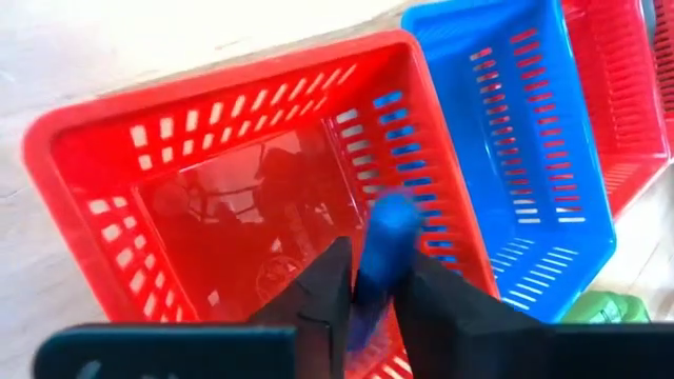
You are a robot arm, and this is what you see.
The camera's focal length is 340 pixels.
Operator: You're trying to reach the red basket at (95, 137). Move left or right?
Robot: Left.
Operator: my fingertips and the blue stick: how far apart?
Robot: 0.034 m.
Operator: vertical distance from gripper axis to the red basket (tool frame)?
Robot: Up: 0.041 m.
